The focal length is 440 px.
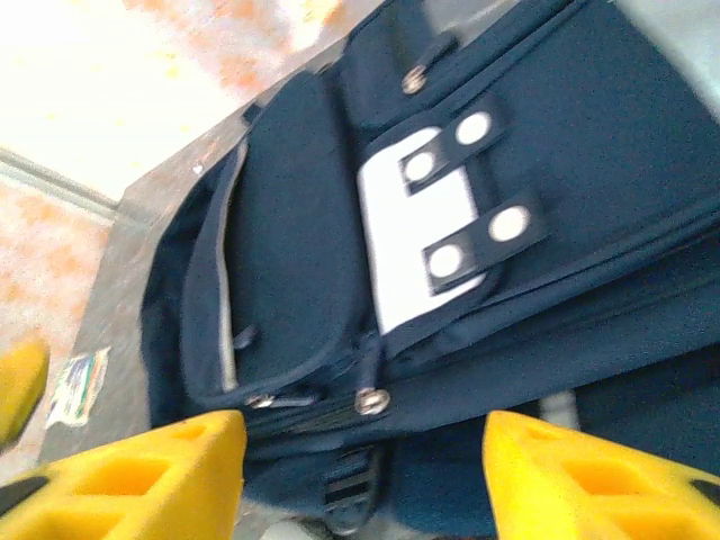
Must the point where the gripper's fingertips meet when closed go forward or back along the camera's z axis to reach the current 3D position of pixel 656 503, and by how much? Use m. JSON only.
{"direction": "back", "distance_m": 0.035}

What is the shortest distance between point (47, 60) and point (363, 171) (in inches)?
20.00

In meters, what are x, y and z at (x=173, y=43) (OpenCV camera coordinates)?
(-0.218, -0.255, 0.499)

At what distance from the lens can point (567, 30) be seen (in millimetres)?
199

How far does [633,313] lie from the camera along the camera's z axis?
0.149m

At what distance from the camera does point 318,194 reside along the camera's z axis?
269 mm

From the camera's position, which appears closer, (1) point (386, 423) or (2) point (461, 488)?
(2) point (461, 488)

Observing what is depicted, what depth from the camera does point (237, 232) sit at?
331mm

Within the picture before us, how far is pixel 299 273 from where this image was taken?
0.838ft

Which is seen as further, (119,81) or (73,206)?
(73,206)

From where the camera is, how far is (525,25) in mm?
217

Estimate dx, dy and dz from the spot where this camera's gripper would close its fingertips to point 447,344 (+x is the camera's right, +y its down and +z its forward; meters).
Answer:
(0.035, -0.001, 0.097)

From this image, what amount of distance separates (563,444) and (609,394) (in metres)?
0.098

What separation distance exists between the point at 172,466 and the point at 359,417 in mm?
150

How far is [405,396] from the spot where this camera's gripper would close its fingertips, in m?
0.110

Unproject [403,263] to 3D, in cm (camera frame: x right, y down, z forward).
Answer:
(1.9, -0.1, 21.4)

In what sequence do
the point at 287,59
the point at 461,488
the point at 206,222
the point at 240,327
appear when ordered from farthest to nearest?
the point at 287,59
the point at 206,222
the point at 240,327
the point at 461,488

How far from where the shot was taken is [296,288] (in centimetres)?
25.2

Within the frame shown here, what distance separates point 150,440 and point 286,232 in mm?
213

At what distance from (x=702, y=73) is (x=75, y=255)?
86.4cm

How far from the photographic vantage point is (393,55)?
0.282 metres

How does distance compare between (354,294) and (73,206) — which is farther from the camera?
(73,206)

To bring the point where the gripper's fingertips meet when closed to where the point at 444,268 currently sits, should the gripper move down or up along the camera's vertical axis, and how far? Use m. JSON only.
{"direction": "up", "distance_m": 0.034}

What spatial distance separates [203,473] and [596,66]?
0.668 feet

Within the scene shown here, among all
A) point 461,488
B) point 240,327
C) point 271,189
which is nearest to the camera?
point 461,488

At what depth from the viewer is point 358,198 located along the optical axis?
252mm

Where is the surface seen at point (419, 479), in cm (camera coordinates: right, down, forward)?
(2.3, 9.2, 18.8)
